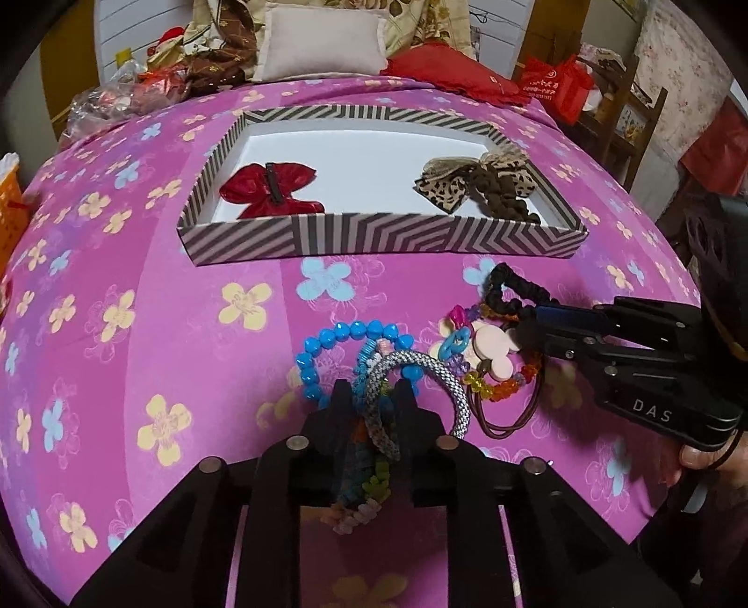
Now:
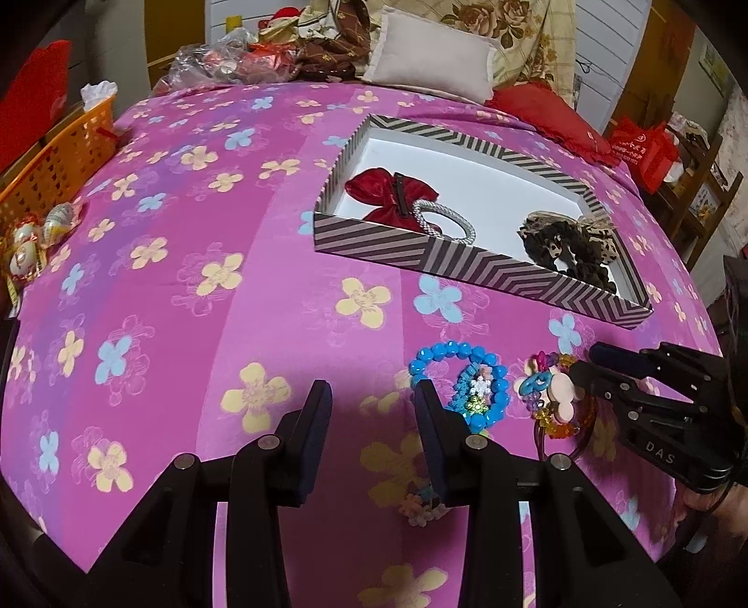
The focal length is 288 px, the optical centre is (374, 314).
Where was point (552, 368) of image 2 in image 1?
[476, 323]
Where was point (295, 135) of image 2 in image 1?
[178, 155]
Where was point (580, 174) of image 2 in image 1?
[487, 118]
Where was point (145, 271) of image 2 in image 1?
[62, 332]
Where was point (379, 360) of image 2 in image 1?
[267, 363]
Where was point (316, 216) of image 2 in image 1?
[180, 232]
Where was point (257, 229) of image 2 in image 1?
[144, 261]
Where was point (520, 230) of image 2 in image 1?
[416, 184]
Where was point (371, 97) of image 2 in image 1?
[256, 96]
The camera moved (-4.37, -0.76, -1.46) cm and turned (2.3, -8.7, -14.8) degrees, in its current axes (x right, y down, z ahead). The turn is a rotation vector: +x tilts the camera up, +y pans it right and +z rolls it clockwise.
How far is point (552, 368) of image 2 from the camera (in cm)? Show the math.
Match in image 1: (476, 323)
Lens distortion: too large to triangulate
Depth by eye ≈ 17.8 cm
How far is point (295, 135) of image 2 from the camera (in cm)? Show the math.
Match in image 1: (178, 155)
Lens distortion: too large to triangulate
Depth by eye ≈ 31.0 cm
